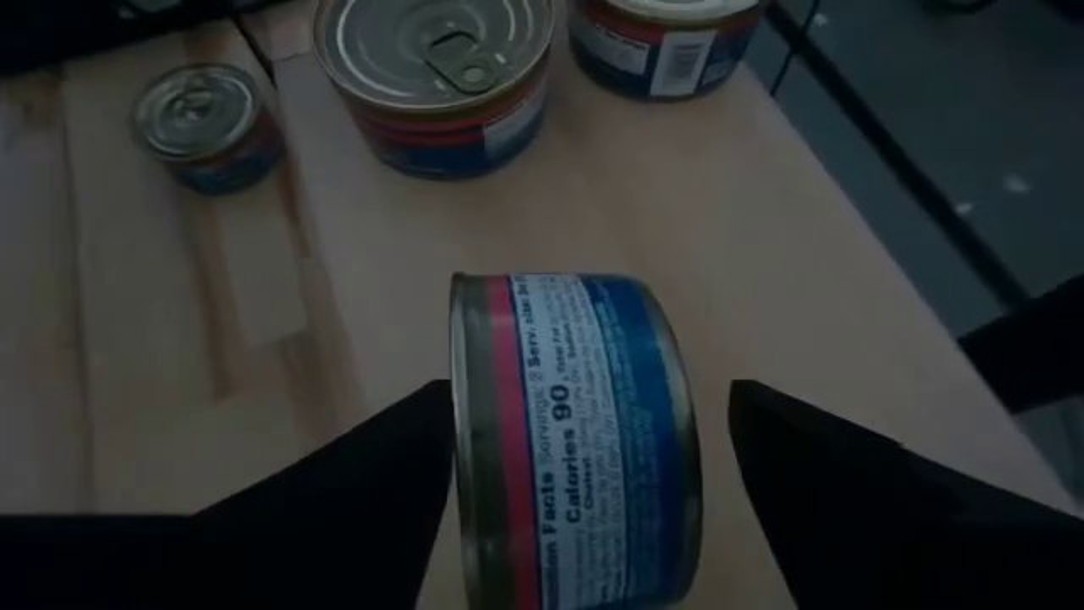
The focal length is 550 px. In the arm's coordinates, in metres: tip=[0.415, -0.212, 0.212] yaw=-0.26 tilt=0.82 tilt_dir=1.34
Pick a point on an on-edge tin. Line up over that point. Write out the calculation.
On-edge tin: pixel (573, 431)
Going straight down, the gripper lands at: (599, 400)
Gap right in the picture ≈ -0.005 m
Gap up in the picture ≈ -0.008 m
Picture right, in the arm's axes = (cos(yaw), sin(yaw)) = (cos(-0.26), sin(-0.26)) = (0.966, -0.257)
Picture up, in the arm's axes = (-sin(yaw), cos(yaw)) = (0.257, 0.966)
Move = gap right × picture right + gap up × picture up = -0.005 × (0.966, -0.257) + (-0.008) × (0.257, 0.966) = (-0.007, -0.006) m
Target = tip + move = (0.415, -0.212) + (-0.007, -0.006) = (0.408, -0.218) m
Length of the move = √((-0.007)² + (-0.006)²) = 0.009 m
Lined up to begin with (within 0.02 m)? 0.009 < 0.02, so yes
